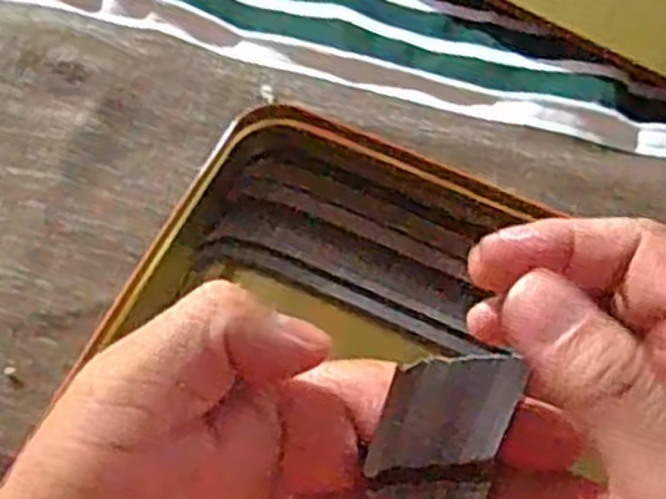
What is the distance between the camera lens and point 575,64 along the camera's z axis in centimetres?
42.8

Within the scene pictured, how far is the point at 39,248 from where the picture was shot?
14.32 inches

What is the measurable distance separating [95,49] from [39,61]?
24mm

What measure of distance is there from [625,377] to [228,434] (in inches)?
3.71

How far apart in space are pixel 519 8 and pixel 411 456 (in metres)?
0.287

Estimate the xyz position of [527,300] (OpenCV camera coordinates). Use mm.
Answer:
(47, 12, 214)

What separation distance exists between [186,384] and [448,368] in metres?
0.066

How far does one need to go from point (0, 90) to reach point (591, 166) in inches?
10.27

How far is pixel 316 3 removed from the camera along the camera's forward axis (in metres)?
0.436

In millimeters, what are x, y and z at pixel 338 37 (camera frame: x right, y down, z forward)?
(3, -101, 429)

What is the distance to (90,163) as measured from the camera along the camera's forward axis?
0.383 meters

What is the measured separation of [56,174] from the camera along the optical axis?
14.90 inches

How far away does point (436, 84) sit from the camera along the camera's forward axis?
0.419m

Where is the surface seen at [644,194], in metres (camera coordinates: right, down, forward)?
(0.138, -0.024, 0.394)

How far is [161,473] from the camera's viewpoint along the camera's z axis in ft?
0.674

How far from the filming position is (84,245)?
368 millimetres

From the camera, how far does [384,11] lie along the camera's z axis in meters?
0.439
